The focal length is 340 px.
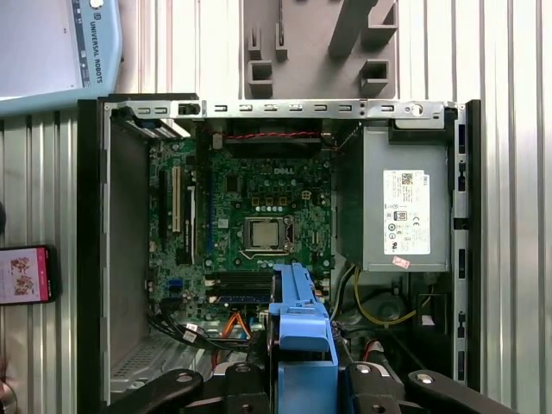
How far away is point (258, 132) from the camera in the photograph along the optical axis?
1.051ft

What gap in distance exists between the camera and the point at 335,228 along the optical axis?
461 mm

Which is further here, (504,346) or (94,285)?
(504,346)

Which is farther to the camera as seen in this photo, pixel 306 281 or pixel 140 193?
pixel 140 193

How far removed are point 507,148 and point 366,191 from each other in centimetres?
29.4

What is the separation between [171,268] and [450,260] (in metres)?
0.335

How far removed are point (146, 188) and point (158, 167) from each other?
0.032 meters

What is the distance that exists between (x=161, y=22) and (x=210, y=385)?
19.74 inches

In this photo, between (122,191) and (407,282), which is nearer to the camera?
(122,191)

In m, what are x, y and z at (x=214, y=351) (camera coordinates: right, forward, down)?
(-0.072, 0.405, 0.166)

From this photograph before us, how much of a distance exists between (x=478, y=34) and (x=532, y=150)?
17.8cm

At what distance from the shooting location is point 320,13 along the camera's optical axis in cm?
46.3

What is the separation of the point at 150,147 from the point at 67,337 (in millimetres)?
292

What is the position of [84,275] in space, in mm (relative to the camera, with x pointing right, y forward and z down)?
(-170, 303, 57)

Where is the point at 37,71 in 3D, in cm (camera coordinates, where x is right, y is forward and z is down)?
(-31.9, 45.4, -18.9)

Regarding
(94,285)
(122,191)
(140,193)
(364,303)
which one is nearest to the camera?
(94,285)

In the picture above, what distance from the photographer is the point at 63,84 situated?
45.0 cm

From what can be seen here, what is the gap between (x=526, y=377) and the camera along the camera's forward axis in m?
0.472

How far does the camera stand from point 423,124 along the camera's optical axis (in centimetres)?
30.3

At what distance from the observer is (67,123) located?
477 mm

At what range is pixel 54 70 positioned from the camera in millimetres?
451

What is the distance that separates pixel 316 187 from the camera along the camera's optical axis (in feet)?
1.501

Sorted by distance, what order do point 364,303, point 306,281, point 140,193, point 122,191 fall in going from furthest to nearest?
1. point 364,303
2. point 140,193
3. point 122,191
4. point 306,281
